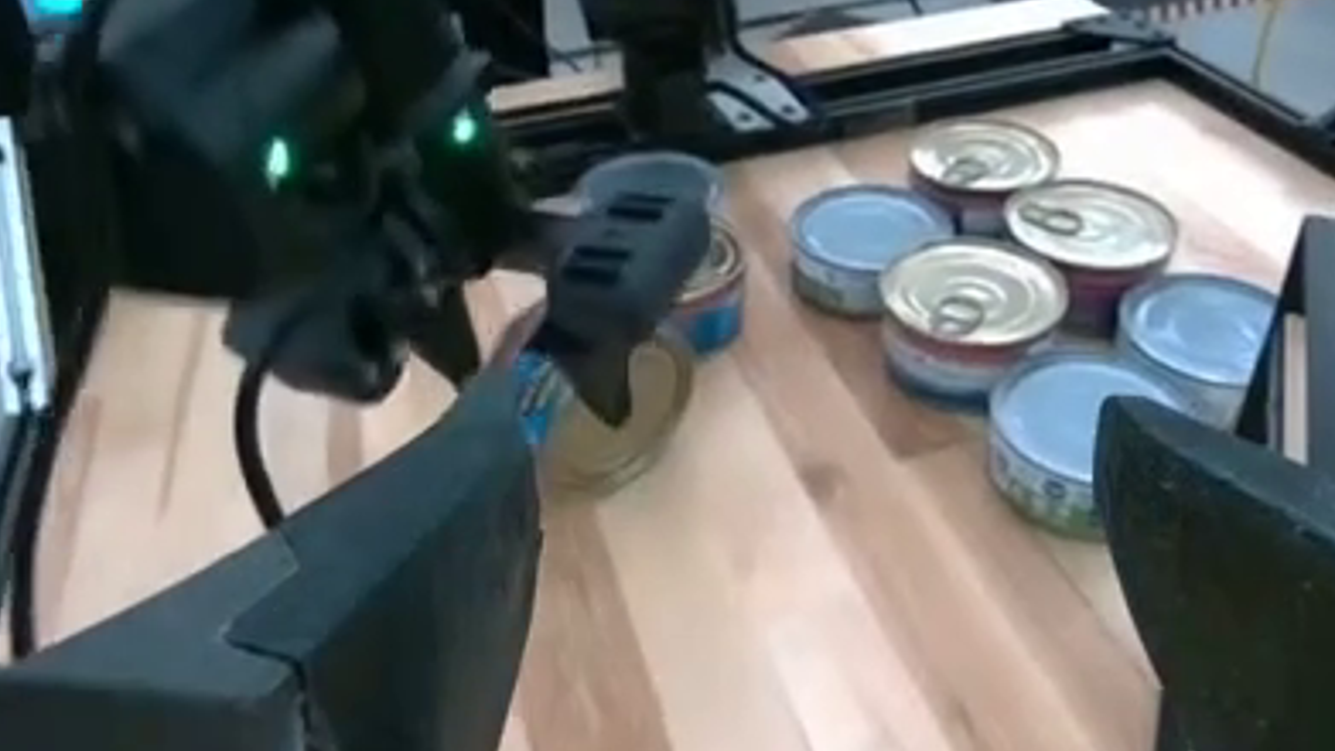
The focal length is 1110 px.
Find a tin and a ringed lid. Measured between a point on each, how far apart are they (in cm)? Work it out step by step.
Tin: pixel (858, 227), depth ≈ 59.0 cm
Ringed lid: pixel (978, 155), depth ≈ 62.5 cm
Gap in the image plane ≈ 8.2 cm
Depth gap = 62.5 - 59.0 = 3.5 cm
Straight-line distance = √(gap in the image plane² + depth gap²) = √(8.2² + 3.5²) = 8.9 cm
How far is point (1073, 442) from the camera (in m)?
0.442
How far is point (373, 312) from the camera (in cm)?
32.5
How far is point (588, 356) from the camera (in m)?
0.362
